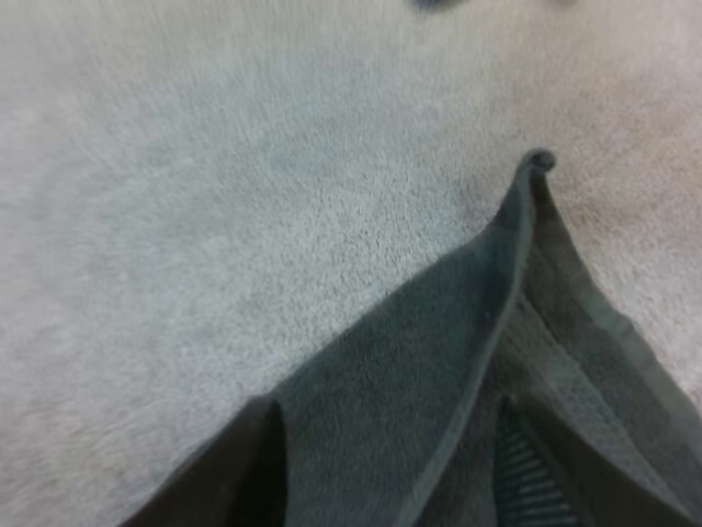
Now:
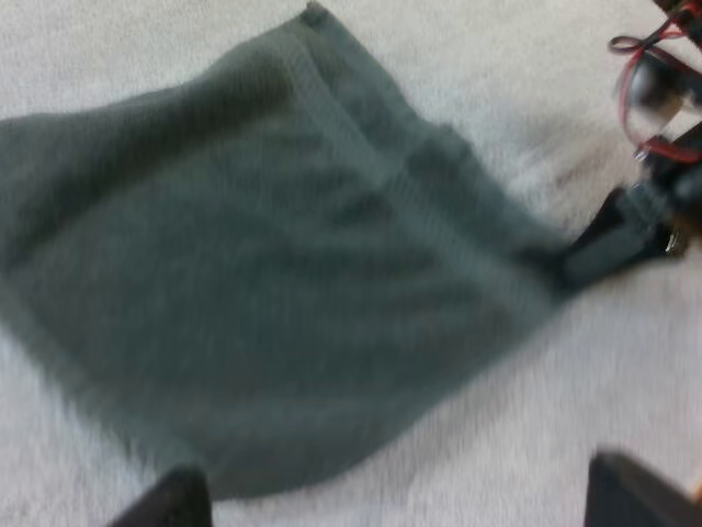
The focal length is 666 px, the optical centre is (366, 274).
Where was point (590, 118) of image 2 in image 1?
out of view
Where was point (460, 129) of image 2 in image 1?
[651, 348]
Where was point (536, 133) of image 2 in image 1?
out of view
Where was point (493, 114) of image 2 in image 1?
[685, 325]
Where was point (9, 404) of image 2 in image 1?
out of view
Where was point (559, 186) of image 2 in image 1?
out of view
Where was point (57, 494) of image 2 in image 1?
out of view
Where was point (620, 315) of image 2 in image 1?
out of view
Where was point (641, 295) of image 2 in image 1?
out of view
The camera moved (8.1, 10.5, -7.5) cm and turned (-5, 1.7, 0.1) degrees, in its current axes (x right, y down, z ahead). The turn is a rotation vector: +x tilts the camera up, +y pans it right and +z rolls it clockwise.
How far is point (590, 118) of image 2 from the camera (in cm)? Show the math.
In image 1: out of view, so can't triangulate
Depth by eye ≈ 48.9 cm
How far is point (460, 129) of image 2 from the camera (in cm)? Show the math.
In image 1: (651, 348)
Lens distortion: small
Corrected for the turn = (651, 348) rotated by (5, -1.7, -0.1) degrees = (626, 289)
Disparity in x = 626 − 460 = 166 px
Pixels from centre = 626 − 366 = 260 px
Depth = (focal length × move right − pixels from centre × move ahead) / disparity = (666 × 8.1 − 260 × (-7.5)) / 166 = (5394.6 − (-1950)) / 166 = 7344.6 / 166 = 44.2 cm
